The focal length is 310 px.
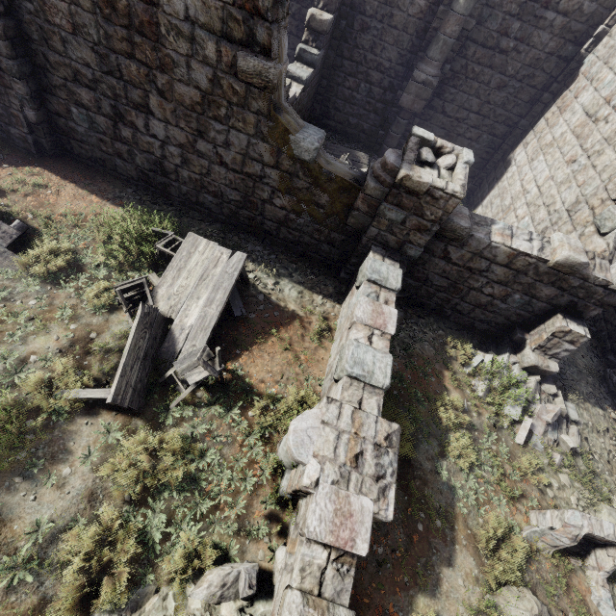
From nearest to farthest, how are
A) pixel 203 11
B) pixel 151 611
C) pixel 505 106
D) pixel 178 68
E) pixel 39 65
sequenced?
pixel 151 611 → pixel 203 11 → pixel 178 68 → pixel 39 65 → pixel 505 106

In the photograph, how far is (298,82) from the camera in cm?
1076

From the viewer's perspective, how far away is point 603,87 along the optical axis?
914 centimetres

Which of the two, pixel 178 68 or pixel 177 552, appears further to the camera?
pixel 178 68

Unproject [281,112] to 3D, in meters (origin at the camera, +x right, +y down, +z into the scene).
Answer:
(-0.52, -3.82, 6.00)

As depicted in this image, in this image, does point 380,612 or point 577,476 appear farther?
point 577,476

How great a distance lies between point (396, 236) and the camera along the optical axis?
22.8ft

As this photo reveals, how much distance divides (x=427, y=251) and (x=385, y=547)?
602cm

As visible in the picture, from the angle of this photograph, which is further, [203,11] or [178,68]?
[178,68]

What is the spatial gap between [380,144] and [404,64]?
304cm

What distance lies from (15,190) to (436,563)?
11.3 m

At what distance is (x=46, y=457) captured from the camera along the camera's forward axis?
14.4ft

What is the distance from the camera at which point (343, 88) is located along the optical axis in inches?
527

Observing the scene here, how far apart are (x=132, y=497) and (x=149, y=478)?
28 cm

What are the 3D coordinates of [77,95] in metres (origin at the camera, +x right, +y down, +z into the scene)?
(-5.10, -4.70, 6.82)

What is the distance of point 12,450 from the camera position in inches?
171

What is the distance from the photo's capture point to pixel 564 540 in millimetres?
5543

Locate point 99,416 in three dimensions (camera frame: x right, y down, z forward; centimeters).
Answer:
(-332, 172, 491)

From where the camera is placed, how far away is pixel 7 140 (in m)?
7.82

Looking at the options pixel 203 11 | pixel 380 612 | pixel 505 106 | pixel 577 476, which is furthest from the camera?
pixel 505 106

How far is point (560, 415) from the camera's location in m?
7.91

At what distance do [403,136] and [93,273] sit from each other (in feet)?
44.4

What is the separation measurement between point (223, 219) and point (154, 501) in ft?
21.5
